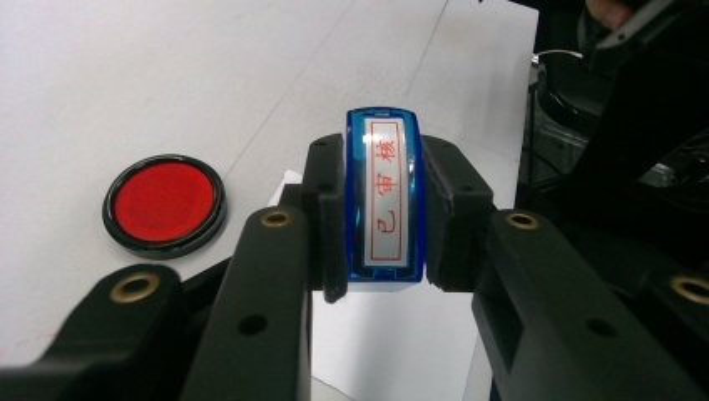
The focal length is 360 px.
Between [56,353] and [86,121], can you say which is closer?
[56,353]

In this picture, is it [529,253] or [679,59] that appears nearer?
[529,253]

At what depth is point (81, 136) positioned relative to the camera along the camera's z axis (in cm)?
24.9

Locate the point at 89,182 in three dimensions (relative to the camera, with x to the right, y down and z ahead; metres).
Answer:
(-0.170, -0.011, 0.231)

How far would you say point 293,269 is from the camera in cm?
6.5

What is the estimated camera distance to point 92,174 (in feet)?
0.770

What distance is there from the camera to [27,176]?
0.227m

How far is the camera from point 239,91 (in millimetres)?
293

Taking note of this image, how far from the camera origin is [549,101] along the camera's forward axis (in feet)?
2.367

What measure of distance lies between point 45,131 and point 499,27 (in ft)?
1.404

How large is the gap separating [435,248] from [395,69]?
0.277 metres

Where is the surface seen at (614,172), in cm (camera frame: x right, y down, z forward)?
(27.8, -3.0, 38.5)

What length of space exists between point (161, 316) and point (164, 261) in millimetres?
176

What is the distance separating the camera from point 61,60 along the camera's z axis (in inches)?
11.12

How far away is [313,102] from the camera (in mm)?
298

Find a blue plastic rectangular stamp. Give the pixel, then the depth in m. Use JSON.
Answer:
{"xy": [385, 201], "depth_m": 0.102}

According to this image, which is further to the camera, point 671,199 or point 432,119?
point 671,199

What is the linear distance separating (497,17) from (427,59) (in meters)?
0.131
